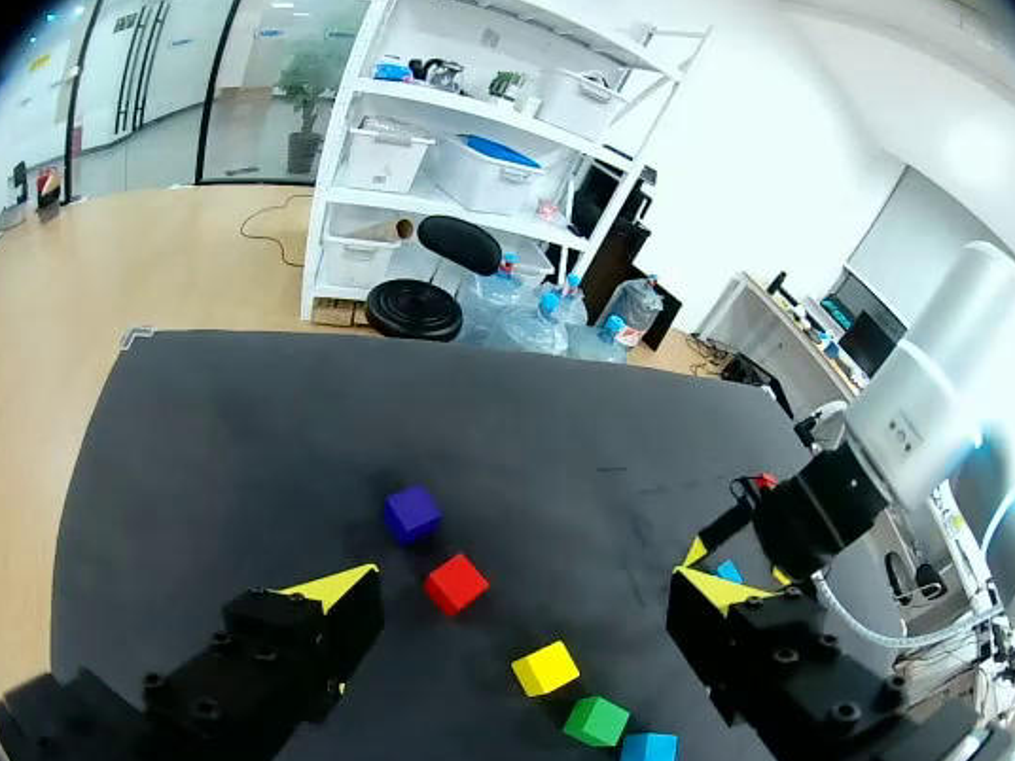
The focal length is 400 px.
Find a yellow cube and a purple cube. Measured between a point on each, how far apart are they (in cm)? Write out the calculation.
Yellow cube: pixel (546, 669), depth ~ 22.8 cm
Purple cube: pixel (411, 512), depth ~ 27.0 cm
Difference across the image ~ 13.7 cm
Depth difference = 27.0 - 22.8 = 4.2 cm
Distance = sqrt(difference across the image**2 + depth difference**2) = sqrt(13.7**2 + 4.2**2) = 14.3 cm
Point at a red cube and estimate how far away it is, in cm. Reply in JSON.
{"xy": [457, 584], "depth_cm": 24.8}
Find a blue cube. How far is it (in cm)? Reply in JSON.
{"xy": [646, 750], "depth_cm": 20.3}
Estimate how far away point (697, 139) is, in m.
1.640
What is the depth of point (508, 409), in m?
0.423
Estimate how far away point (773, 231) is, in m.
2.113
